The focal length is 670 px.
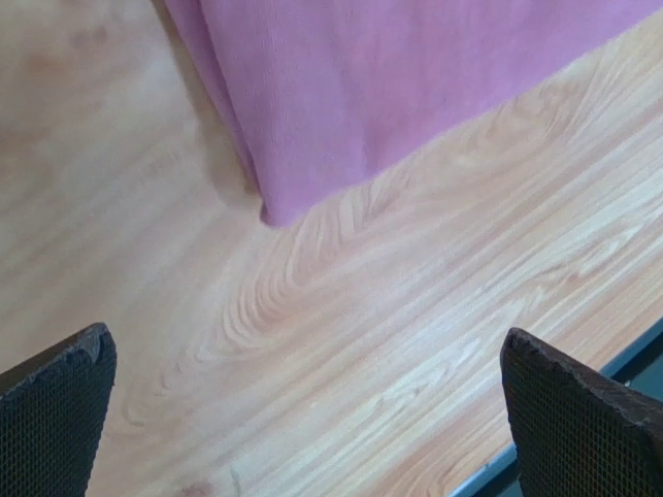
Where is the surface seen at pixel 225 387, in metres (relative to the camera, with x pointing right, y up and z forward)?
(-0.037, -0.048, 0.231)

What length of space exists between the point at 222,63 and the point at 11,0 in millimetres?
52

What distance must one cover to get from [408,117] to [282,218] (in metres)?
0.053

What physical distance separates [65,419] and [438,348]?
18.6cm

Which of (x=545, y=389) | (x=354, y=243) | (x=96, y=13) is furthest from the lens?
(x=354, y=243)

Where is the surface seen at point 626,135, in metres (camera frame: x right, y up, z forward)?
(0.120, 0.046, 0.276)

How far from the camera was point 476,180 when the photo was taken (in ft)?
0.807

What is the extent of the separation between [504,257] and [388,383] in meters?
0.069

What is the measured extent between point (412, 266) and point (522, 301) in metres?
0.068

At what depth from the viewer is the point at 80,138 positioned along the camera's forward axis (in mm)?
171

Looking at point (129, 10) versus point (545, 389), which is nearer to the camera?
point (545, 389)

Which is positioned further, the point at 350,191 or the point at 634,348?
the point at 634,348

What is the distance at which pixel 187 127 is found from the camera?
0.602ft

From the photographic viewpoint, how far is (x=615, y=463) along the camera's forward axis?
9.4 centimetres

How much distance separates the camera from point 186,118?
18.2cm

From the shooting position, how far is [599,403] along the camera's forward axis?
0.100m

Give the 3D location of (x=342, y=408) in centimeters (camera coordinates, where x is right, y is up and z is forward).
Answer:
(0.4, -6.4, 26.6)

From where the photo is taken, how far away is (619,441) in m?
0.092

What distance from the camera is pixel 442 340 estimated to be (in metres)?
0.276

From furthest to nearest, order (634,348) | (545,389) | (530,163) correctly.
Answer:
1. (634,348)
2. (530,163)
3. (545,389)

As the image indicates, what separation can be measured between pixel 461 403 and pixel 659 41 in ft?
0.555

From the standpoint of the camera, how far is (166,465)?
23.4 centimetres

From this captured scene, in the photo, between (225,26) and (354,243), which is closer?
(225,26)
